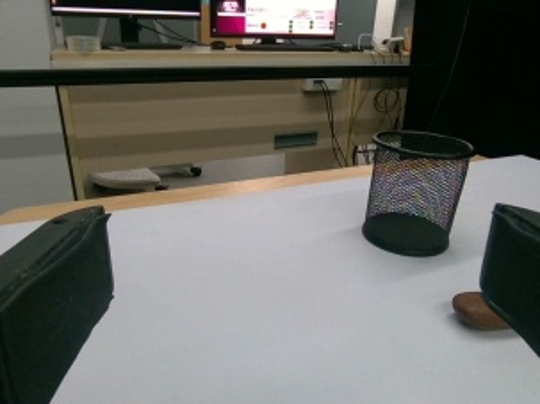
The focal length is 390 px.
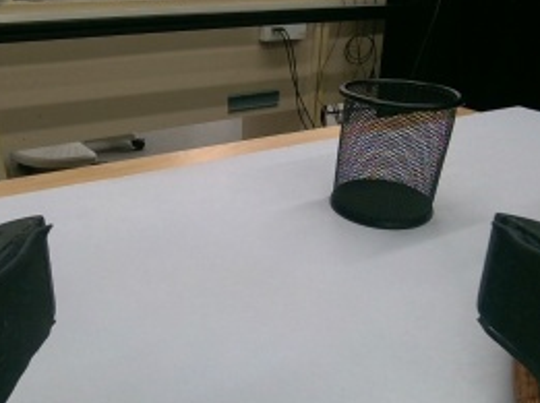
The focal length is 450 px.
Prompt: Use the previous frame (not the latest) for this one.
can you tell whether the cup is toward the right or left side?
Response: right

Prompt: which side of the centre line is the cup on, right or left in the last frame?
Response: right

